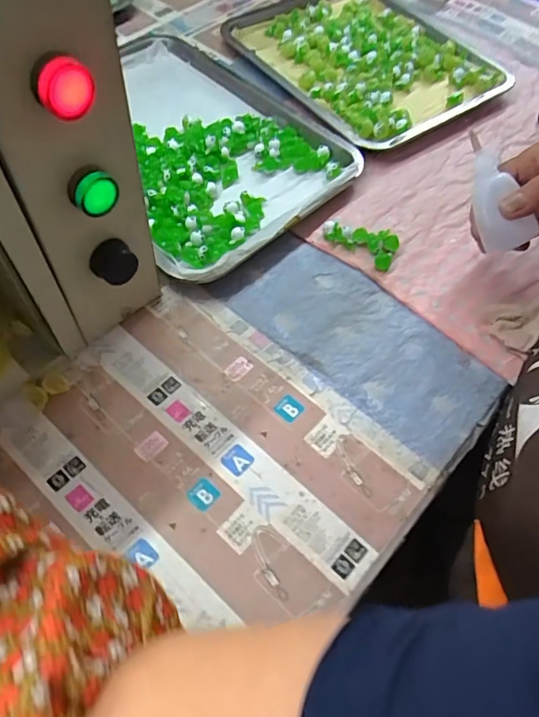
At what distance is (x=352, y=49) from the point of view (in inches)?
26.02

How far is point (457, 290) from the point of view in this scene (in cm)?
48.7

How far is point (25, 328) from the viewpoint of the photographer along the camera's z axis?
41.2 centimetres

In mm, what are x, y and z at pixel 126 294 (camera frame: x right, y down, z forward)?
(-123, -55, 436)

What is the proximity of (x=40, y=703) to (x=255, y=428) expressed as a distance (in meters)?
0.274

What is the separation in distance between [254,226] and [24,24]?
251 mm

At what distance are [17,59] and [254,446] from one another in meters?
0.303

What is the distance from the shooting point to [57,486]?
0.369 m

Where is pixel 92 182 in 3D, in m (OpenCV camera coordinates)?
(-0.107, -0.107, 0.308)

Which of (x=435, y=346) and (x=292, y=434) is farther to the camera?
(x=435, y=346)

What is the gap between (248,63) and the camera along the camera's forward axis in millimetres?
638

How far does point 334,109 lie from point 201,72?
16.7cm

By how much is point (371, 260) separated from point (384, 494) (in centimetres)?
23.1

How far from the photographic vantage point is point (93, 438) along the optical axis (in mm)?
390

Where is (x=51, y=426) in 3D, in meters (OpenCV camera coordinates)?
(-0.169, 0.053, 0.390)

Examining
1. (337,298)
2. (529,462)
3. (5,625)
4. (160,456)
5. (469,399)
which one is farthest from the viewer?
(337,298)

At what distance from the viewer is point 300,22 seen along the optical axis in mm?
679

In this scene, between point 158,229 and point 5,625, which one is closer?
point 5,625

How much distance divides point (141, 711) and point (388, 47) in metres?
0.742

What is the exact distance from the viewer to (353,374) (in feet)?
1.409

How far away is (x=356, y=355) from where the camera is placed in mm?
439

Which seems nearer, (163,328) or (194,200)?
(163,328)

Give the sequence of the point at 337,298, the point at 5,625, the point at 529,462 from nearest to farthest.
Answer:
the point at 5,625 < the point at 529,462 < the point at 337,298
